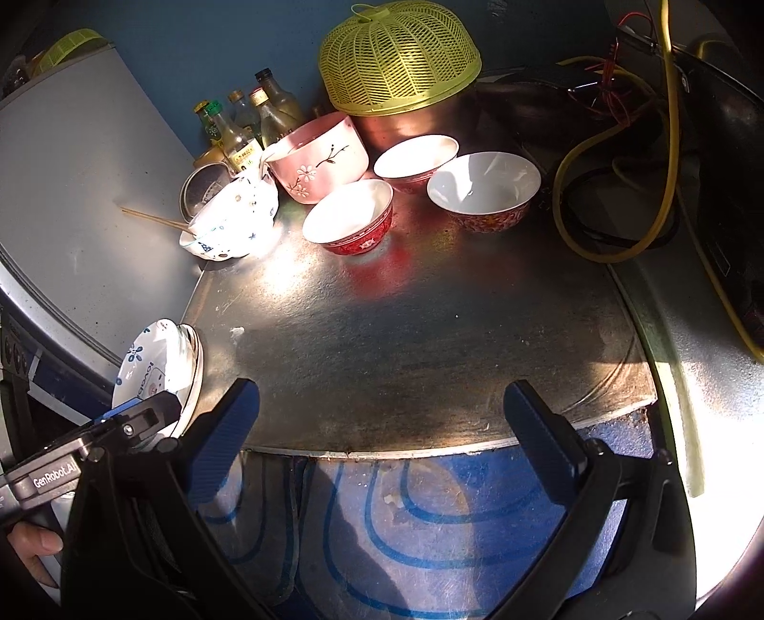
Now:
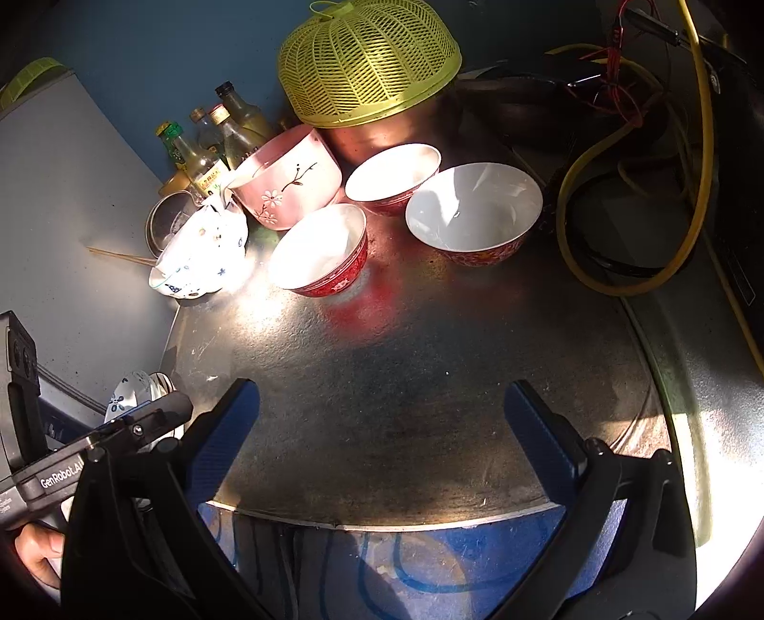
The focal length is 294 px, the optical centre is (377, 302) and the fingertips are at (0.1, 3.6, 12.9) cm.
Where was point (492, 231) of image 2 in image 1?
[498, 205]
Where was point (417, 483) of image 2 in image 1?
[427, 409]
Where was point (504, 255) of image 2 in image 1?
[507, 223]
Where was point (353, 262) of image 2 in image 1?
[380, 224]
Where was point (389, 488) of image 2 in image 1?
[402, 414]
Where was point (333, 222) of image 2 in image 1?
[362, 194]
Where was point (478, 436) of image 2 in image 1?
[482, 367]
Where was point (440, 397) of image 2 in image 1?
[450, 335]
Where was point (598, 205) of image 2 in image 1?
[592, 193]
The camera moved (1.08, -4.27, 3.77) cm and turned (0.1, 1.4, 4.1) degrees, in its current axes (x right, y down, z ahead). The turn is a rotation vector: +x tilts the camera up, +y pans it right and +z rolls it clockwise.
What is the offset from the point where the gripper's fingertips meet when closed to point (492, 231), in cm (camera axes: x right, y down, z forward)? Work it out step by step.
In image 1: (498, 205)
Lens distortion: too large to triangulate
Estimated depth ≈ 23.4 cm
Right of the camera ≈ 9.9 cm
Down from the camera ≈ -6.1 cm
From the fingertips = (right, down, depth) - fingertips = (9.9, -6.1, 23.4) - (0.1, 3.6, 12.9) = (9.8, -9.7, 10.5) cm
Would the fingertips close on that exact spot? no
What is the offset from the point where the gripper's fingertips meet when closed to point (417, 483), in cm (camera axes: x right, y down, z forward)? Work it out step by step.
In image 1: (427, 409)
Lens distortion: too large to triangulate
Estimated depth ≈ 16.4 cm
Right of the camera ≈ 2.6 cm
Down from the camera ≈ 11.8 cm
From the fingertips = (right, down, depth) - fingertips = (2.6, 11.8, 16.4) - (0.1, 3.6, 12.9) = (2.5, 8.2, 3.5) cm
Would the fingertips close on that exact spot? no
